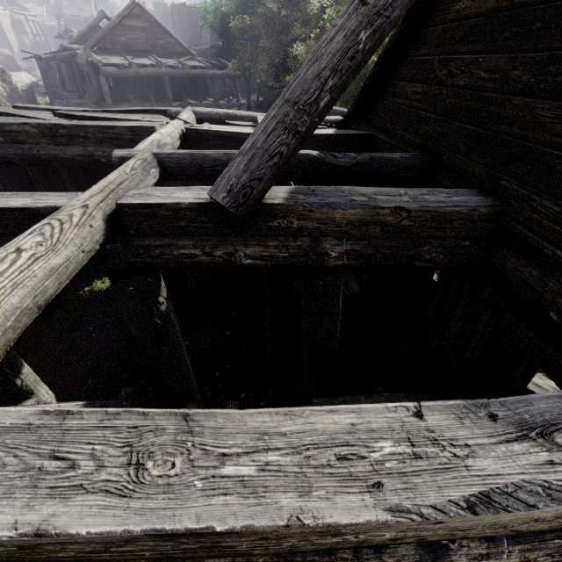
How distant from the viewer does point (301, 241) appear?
10.1 feet

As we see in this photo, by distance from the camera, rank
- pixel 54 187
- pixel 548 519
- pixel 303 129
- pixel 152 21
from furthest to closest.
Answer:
pixel 152 21
pixel 54 187
pixel 303 129
pixel 548 519

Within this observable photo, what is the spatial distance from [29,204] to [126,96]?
953 inches

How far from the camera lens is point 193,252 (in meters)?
3.03

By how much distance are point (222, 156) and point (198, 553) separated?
4219 millimetres

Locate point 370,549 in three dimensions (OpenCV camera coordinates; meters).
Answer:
(0.37, 1.12, 1.17)

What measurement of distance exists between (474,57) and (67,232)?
4.93m

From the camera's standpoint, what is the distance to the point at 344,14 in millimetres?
2518

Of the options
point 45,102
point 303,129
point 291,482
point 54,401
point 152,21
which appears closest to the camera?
point 291,482

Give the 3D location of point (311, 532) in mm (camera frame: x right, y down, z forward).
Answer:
(104, 863, 964)

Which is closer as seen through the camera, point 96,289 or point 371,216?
point 371,216

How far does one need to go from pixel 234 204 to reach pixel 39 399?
469 cm

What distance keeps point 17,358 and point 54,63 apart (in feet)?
158

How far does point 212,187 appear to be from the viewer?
2627mm

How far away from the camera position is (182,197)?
2.88 meters

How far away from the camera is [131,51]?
71.9 feet

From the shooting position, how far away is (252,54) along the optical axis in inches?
925

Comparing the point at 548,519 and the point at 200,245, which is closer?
the point at 548,519

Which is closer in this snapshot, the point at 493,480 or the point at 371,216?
the point at 493,480

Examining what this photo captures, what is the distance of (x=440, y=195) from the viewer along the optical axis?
3203mm

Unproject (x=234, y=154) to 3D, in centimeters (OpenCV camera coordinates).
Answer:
(-69, -186, 413)

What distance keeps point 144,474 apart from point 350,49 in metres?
3.33

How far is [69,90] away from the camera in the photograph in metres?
26.6
